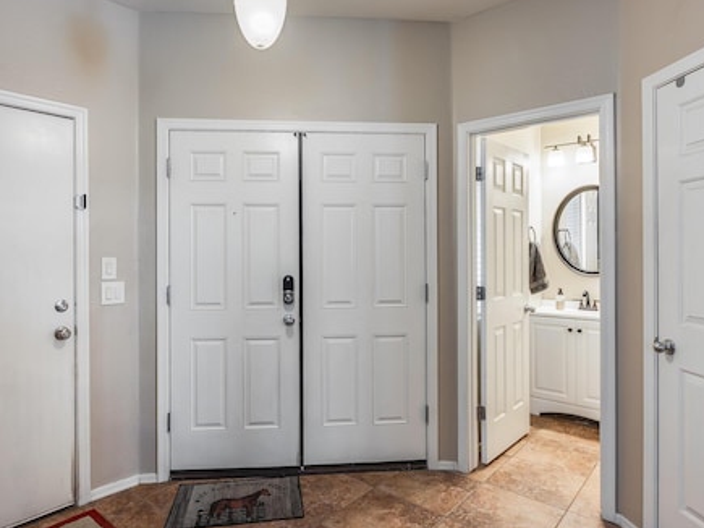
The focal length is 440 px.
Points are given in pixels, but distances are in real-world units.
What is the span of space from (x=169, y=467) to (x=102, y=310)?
0.99 metres

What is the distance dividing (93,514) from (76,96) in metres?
2.15

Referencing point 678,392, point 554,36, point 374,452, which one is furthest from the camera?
point 374,452

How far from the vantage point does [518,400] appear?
309 cm

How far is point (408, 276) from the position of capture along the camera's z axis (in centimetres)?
270

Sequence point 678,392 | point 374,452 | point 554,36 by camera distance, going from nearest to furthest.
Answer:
point 678,392 → point 554,36 → point 374,452

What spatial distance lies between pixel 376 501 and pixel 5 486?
1.79 metres

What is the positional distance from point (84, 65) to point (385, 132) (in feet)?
5.53

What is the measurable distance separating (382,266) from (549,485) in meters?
1.56

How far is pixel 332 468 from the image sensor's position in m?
2.69

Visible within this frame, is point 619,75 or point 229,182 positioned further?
point 229,182

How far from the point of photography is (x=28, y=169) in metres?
2.14

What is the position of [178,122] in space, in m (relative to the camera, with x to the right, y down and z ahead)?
(-1.01, -0.82, 2.53)

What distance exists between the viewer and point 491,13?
252 cm

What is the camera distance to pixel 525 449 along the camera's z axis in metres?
3.01

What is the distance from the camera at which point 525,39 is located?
240cm

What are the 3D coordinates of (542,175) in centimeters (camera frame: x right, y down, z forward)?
(168, -78, 388)

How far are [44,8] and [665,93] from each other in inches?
116

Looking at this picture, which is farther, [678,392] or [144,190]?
[144,190]

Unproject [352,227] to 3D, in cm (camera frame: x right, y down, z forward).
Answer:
(0, -22, 266)

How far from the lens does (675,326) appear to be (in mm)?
1858

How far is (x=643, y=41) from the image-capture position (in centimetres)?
197
